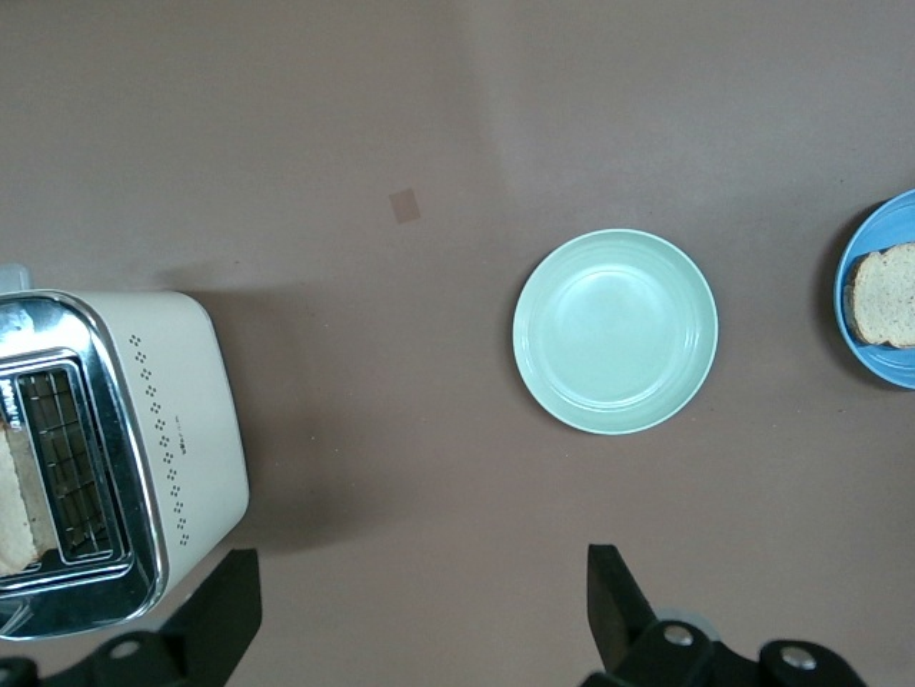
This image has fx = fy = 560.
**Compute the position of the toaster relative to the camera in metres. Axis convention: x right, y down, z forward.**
(-0.239, 0.033, 0.381)

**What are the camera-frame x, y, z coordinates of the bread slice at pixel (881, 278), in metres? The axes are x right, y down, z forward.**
(0.406, -0.069, 0.532)

